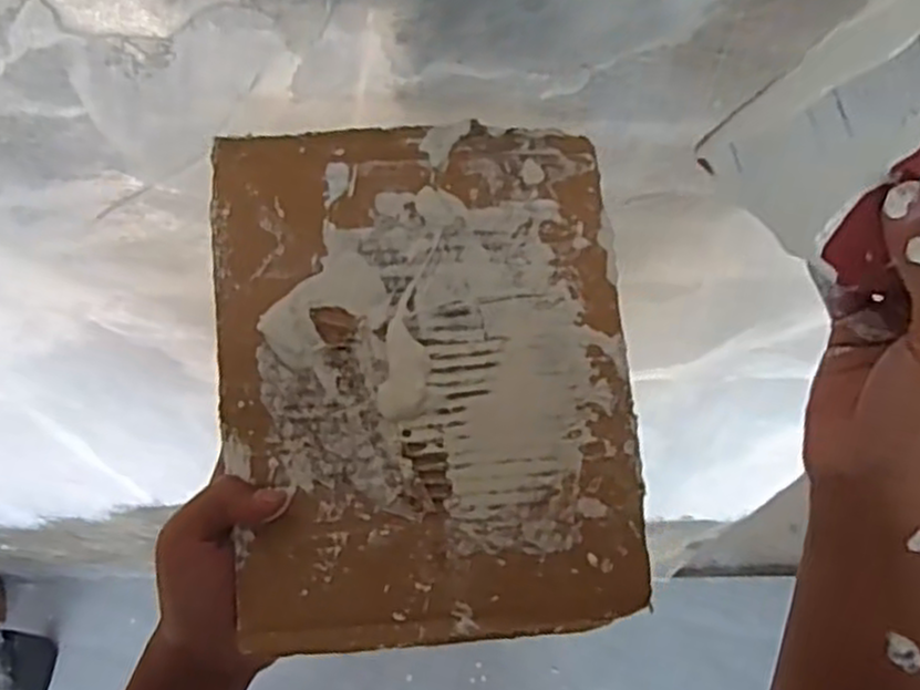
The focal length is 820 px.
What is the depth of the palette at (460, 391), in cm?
38.3
